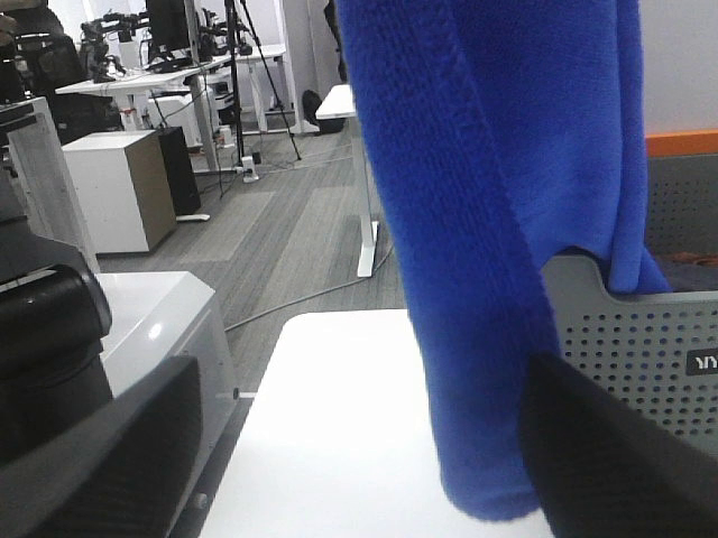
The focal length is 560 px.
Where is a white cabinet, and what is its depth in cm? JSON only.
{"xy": [117, 191], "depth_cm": 225.8}
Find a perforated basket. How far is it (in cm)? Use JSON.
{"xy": [633, 336], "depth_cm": 35.8}
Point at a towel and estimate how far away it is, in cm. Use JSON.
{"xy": [484, 247], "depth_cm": 11.9}
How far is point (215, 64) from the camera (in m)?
3.190
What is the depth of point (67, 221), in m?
1.329
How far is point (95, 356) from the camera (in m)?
0.432
